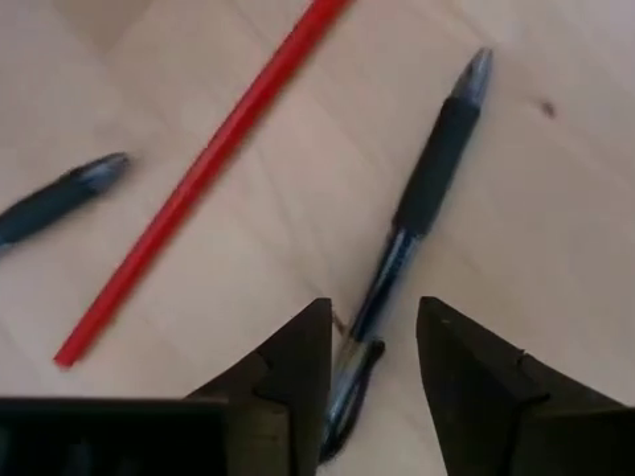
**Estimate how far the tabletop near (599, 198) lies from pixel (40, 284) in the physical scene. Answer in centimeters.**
Looks like 17.8cm.

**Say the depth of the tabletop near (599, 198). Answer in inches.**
Close to 4.3in.

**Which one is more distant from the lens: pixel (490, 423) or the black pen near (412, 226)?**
The black pen near (412, 226) is deeper.

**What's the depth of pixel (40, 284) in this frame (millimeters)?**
About 153mm.

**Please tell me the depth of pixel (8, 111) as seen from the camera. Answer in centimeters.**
15.4cm or so.

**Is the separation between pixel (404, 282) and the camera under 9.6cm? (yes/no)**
no

